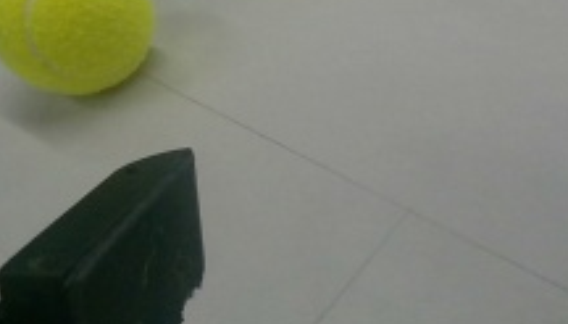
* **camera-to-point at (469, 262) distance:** 177 mm
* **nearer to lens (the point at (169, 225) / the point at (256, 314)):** the point at (169, 225)
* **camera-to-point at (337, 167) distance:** 217 mm
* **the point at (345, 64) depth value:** 256 mm
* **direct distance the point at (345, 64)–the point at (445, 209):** 92 mm
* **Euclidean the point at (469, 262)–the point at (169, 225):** 120 mm
